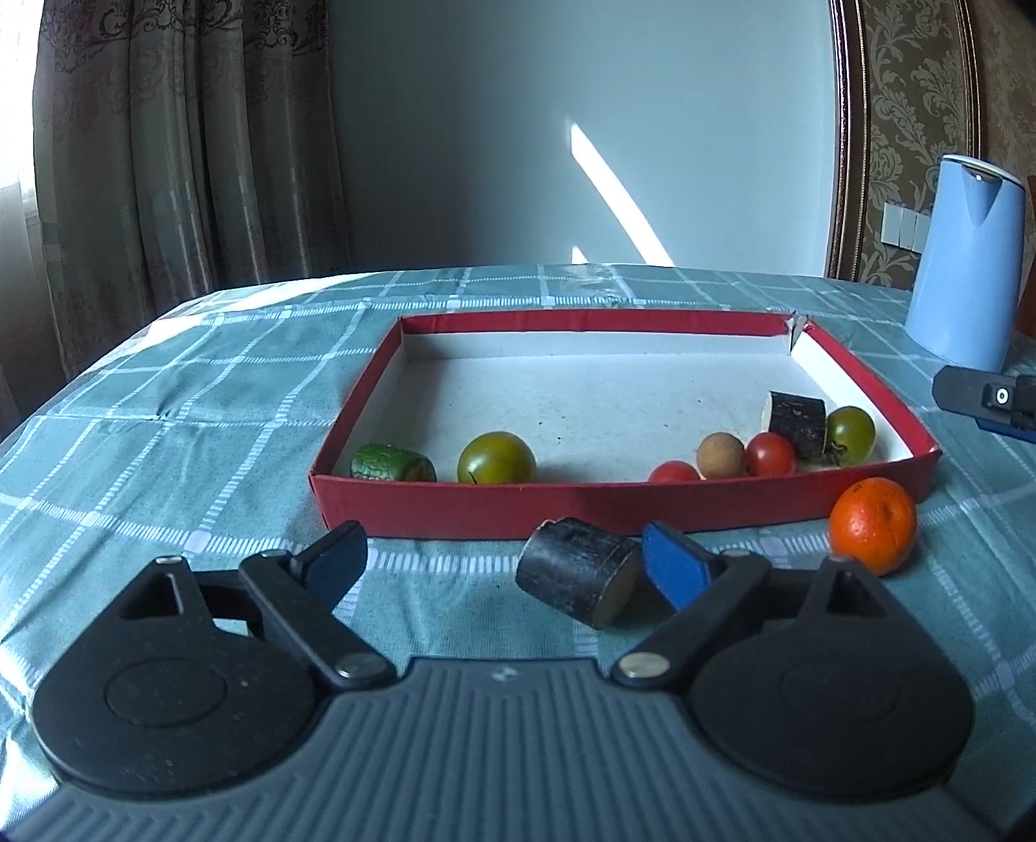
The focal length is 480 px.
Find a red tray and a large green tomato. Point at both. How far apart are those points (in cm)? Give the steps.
Red tray: pixel (493, 502), depth ≈ 18.4 cm
Large green tomato: pixel (497, 458), depth ≈ 20.1 cm
Offset across the image ≈ 1.5 cm
Depth offset = 20.1 − 18.4 = 1.7 cm
Straight-line distance = √(offset across the image² + depth offset²) = √(1.5² + 1.7²) = 2.3 cm
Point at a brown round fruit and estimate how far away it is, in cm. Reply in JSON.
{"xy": [720, 455], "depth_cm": 21.0}
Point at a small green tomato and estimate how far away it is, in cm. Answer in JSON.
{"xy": [850, 432], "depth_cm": 21.0}
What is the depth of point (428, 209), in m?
1.15
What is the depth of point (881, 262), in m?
0.78
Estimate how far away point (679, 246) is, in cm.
101.8
